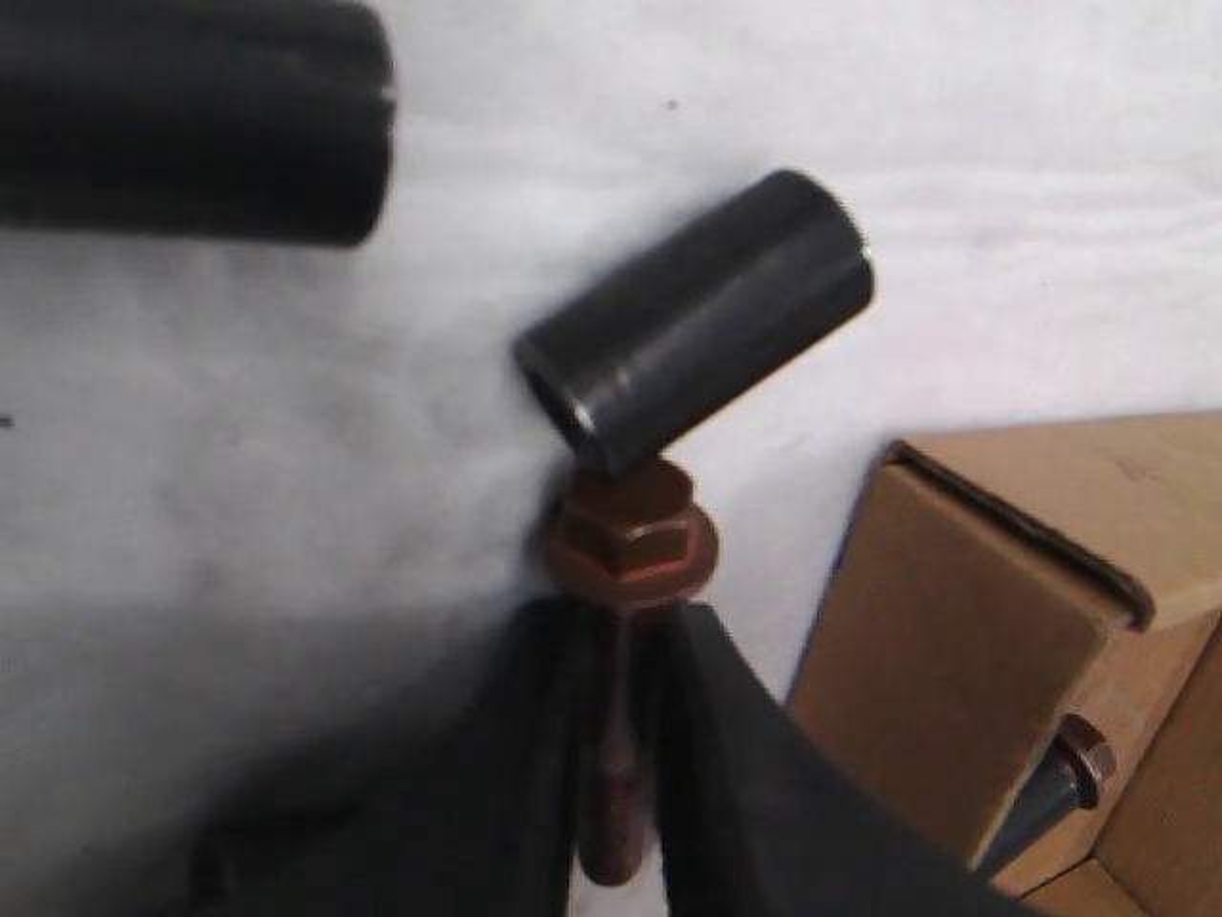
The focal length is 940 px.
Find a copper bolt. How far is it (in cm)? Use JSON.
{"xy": [629, 541], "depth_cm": 9.6}
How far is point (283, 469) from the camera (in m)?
0.09
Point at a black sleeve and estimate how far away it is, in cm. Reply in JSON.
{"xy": [697, 316], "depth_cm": 8.7}
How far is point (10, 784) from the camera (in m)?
0.09
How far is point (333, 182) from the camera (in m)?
0.06
